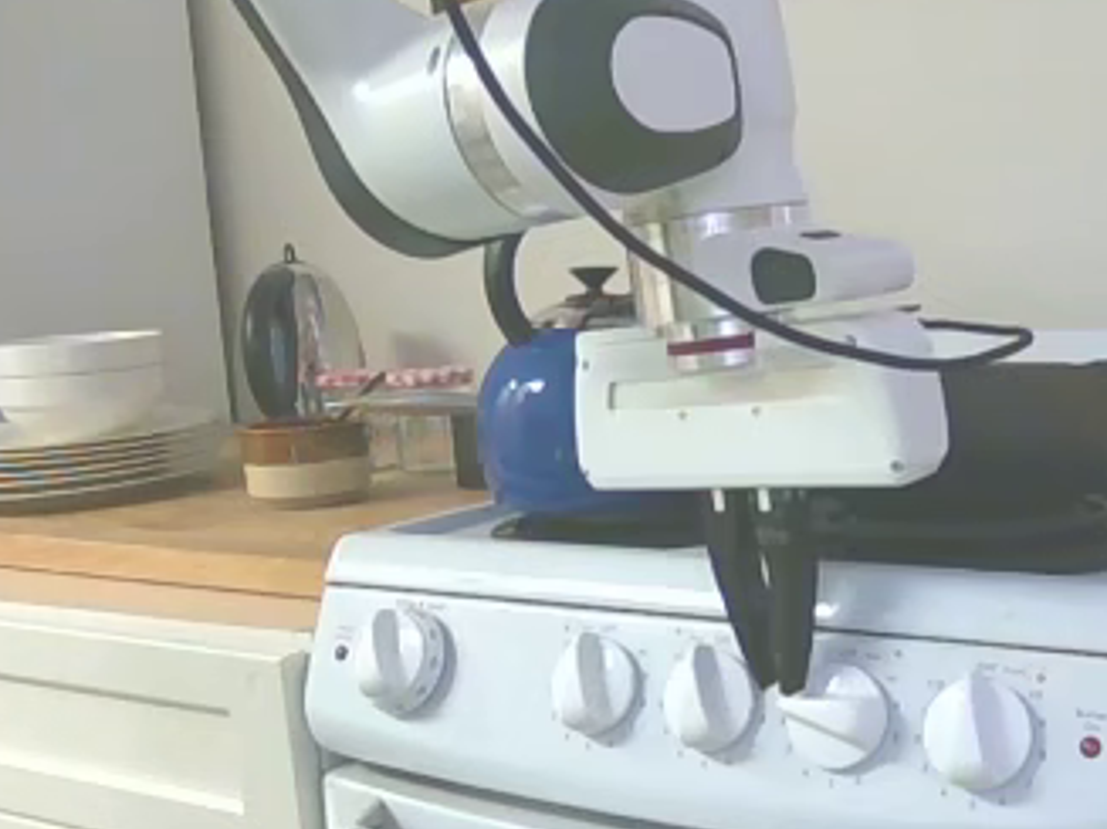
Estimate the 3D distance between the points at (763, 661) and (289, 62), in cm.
33.6
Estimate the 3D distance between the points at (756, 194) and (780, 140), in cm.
3.1
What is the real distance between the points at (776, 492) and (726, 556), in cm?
4.7
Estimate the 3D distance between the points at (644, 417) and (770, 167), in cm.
13.7
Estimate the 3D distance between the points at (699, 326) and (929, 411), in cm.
11.0
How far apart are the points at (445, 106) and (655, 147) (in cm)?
8.4
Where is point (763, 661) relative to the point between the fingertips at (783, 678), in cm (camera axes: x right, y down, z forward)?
-1.0, -0.9, -0.7
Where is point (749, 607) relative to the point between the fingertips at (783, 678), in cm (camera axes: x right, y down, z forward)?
-1.6, -3.5, -0.9
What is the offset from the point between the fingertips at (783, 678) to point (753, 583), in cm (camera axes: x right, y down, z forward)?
-1.5, -4.6, -1.1
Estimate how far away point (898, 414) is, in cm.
55.0
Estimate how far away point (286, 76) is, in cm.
55.6
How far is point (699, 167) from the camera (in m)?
0.539
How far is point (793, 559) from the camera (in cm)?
61.9
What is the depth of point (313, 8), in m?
0.539
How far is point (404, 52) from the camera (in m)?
0.541
